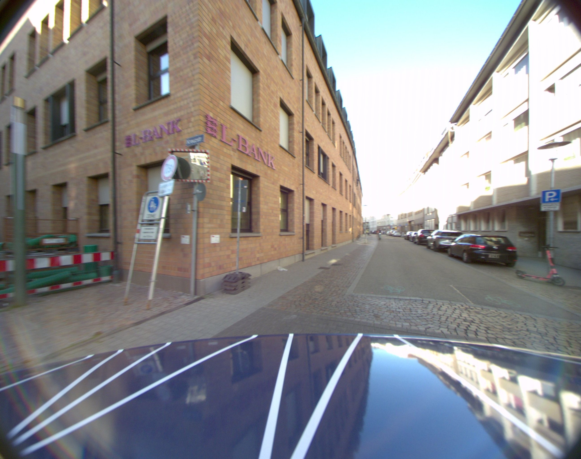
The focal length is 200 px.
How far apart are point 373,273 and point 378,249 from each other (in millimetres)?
9896

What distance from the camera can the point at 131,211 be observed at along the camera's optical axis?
601 cm

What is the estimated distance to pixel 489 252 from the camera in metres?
9.10

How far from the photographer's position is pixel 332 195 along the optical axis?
16.7 metres

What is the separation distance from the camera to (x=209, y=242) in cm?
520

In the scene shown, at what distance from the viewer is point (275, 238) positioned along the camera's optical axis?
8.25m

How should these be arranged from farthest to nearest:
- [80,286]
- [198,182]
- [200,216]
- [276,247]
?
[276,247] → [80,286] → [200,216] → [198,182]

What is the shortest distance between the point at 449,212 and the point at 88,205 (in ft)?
97.9

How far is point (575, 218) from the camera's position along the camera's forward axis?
8.49 m

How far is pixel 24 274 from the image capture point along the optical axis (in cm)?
455

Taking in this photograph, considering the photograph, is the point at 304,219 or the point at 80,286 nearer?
the point at 80,286

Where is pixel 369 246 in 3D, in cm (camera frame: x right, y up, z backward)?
(750, -140, -1962)

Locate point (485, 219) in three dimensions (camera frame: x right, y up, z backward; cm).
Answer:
(1497, 92, -1578)

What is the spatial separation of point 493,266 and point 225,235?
12.3 meters

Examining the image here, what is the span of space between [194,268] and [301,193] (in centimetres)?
715

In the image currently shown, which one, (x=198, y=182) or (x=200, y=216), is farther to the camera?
(x=200, y=216)

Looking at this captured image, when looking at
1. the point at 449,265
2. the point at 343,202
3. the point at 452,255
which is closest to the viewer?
the point at 449,265

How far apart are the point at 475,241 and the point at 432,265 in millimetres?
2487

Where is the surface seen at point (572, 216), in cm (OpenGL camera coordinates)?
(1193, 64, -866)

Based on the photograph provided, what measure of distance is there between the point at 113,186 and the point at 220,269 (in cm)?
428

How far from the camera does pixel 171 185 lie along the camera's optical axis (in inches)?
179

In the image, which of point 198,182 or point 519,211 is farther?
point 519,211

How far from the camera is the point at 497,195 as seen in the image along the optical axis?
12914 mm
